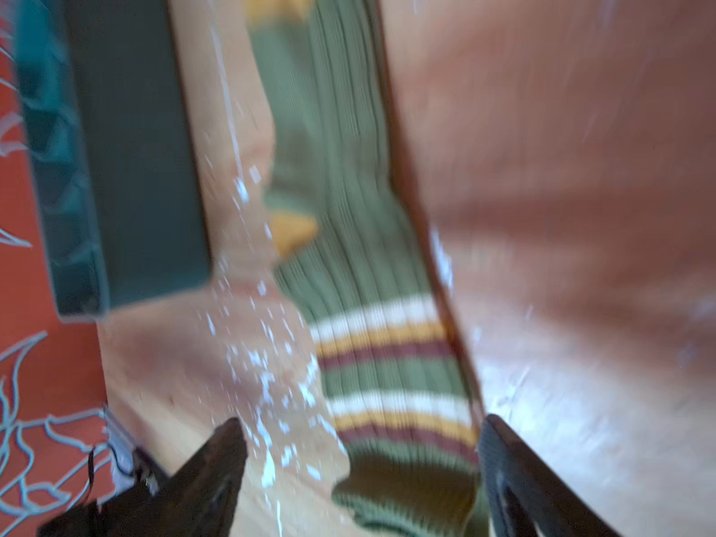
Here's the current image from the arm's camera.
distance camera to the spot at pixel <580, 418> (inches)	4.8
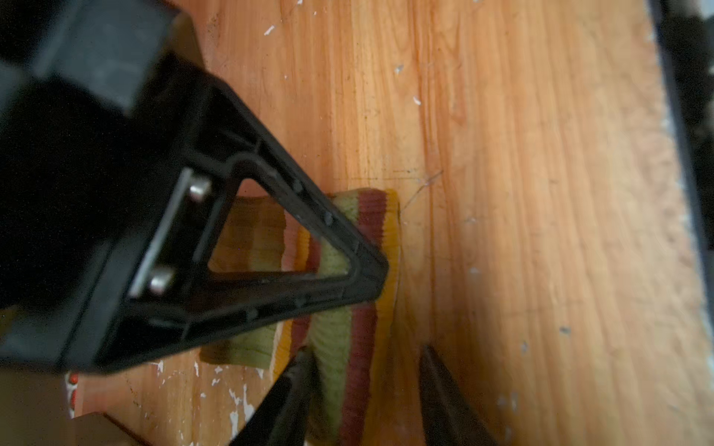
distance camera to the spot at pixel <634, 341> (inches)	2.6
